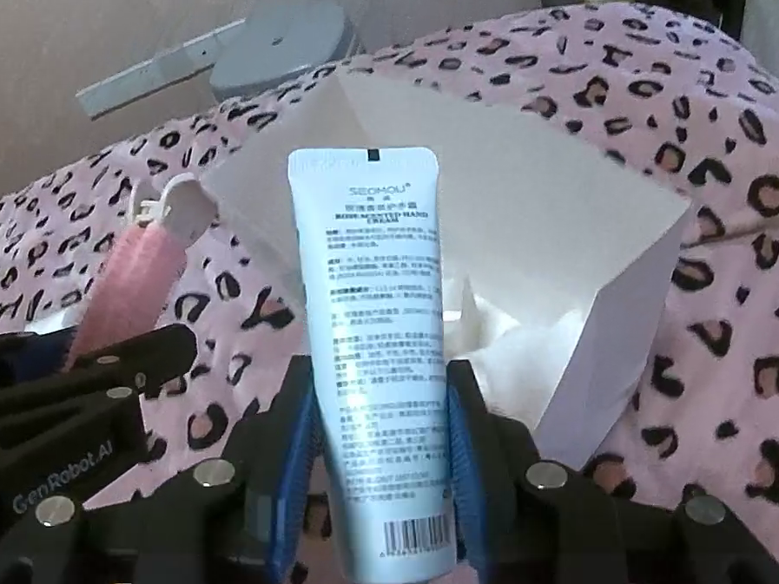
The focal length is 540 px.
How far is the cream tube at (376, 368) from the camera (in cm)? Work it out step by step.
True size ≈ 2.7 cm
Edge pixels: (313, 371), (444, 365)
Size in the image = sqrt((444 - 313)^2 + (371 - 365)^2) = 131 px
Distance from the camera = focal length * true size / size in the image = 540 * 2.7 / 131 = 11.1 cm
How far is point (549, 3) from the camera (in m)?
1.191
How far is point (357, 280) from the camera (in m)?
0.114
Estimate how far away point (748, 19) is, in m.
0.941
